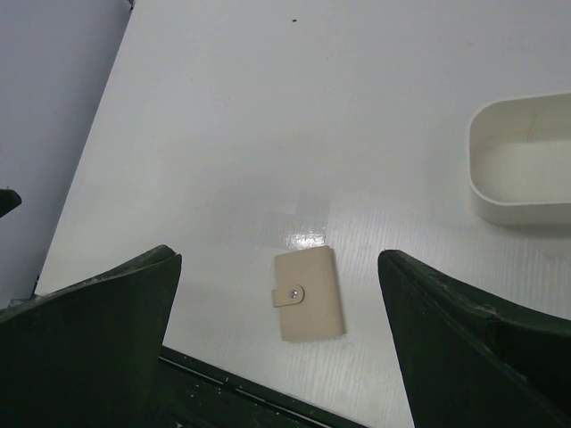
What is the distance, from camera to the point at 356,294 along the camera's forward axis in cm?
40.5

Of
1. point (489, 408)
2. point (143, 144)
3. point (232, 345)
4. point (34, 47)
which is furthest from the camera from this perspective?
point (34, 47)

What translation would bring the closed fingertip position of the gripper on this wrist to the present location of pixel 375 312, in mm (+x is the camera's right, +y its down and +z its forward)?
(105, 95, 241)

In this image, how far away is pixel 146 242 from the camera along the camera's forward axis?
572mm

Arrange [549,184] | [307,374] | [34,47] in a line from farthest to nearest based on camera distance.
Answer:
[34,47] → [307,374] → [549,184]

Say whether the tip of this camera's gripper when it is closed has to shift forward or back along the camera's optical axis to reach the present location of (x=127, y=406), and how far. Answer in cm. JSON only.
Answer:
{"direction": "back", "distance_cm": 4.8}

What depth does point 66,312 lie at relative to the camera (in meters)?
0.077

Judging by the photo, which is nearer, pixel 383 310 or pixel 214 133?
pixel 383 310

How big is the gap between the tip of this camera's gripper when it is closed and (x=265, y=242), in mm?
328

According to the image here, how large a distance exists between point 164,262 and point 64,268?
2.097ft

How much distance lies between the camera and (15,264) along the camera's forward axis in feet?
2.333

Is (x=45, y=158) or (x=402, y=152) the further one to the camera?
(x=45, y=158)

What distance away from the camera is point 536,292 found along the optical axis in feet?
1.085

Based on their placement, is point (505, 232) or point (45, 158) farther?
point (45, 158)

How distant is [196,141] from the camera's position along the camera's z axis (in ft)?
1.914

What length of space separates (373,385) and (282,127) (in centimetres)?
35.4

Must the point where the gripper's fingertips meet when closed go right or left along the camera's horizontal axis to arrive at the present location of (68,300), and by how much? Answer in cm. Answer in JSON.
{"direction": "left", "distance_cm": 5.0}

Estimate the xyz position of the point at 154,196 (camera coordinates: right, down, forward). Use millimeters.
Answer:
(-218, -25, 594)

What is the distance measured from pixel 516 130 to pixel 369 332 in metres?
0.262

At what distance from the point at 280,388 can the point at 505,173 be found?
0.349 meters

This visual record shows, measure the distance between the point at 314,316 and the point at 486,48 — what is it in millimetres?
377

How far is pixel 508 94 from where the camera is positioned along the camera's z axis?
1.274ft

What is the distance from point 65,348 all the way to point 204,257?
448mm

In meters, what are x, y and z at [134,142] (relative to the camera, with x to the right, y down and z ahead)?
(-0.281, -0.130, 0.657)

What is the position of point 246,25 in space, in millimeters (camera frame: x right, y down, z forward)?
(-64, -324, 605)

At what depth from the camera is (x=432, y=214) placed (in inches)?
15.40

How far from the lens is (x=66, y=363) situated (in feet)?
0.238
